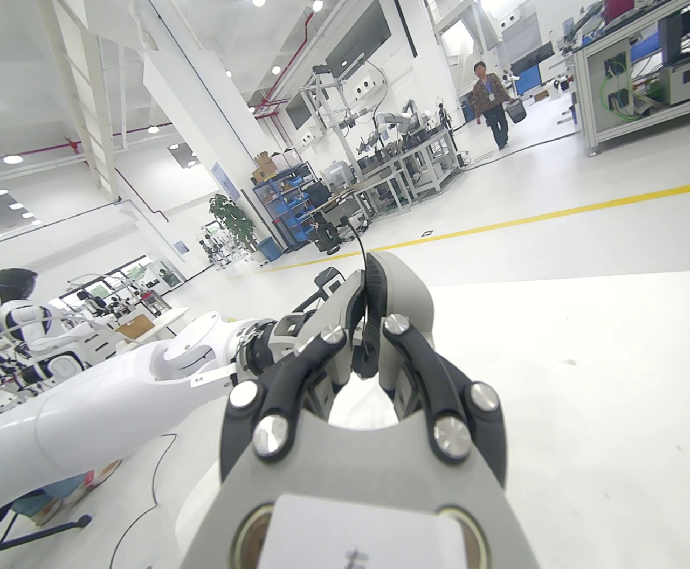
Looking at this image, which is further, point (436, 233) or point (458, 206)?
point (458, 206)

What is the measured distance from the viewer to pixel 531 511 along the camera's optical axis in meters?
0.220

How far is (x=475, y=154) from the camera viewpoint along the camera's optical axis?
4404 millimetres

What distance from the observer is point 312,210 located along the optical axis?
401.3 cm

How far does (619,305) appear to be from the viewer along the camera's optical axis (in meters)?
0.348

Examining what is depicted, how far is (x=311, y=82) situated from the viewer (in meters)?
3.586

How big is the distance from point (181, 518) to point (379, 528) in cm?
57.9

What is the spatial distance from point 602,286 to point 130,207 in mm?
7838

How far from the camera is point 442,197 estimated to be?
3538 millimetres

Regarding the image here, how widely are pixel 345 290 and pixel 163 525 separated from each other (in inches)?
79.65

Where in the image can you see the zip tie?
(360, 245)

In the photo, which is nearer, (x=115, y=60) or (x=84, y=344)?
(x=84, y=344)

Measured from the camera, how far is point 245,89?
5.741m

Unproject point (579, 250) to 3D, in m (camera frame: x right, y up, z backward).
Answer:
(1.264, 0.093, -1.422)

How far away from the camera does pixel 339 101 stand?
4.450m

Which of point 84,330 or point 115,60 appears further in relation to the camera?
point 115,60

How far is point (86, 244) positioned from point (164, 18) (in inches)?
178.31

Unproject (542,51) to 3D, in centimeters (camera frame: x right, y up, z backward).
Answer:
(325.2, 393.4, -441.7)
